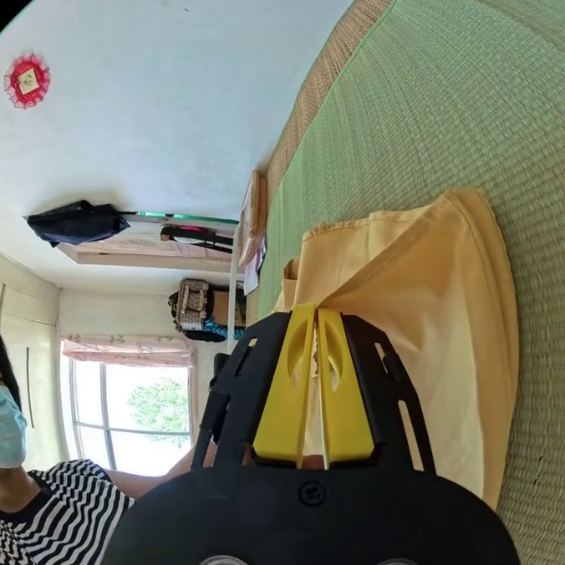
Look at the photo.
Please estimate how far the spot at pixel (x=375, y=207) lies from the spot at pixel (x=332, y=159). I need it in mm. It's about 188 mm.
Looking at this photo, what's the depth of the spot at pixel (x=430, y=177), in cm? The depth is 17.6 cm.
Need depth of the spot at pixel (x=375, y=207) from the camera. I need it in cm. Close to 25.7 cm.
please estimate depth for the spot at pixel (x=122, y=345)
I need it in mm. Roughly 2506 mm.
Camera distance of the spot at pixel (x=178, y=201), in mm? Its depth is about 1217 mm.
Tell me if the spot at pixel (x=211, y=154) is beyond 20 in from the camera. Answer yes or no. Yes.
